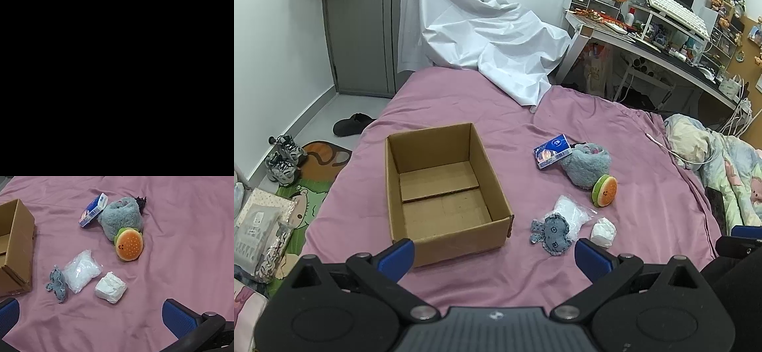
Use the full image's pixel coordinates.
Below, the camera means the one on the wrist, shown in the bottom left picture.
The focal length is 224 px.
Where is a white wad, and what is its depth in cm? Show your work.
Location: (110, 287)
Opposite edges: (100, 280), (121, 297)
Apparent span = √((121 − 100)² + (297 − 280)²) = 27 px
Real span ≈ 4.5 cm
Distance = focal length × real span / apparent span = 224 × 4.5 / 27 = 37.3 cm
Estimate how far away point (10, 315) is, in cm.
11.2
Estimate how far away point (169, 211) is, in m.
0.468
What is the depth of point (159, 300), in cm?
35.0
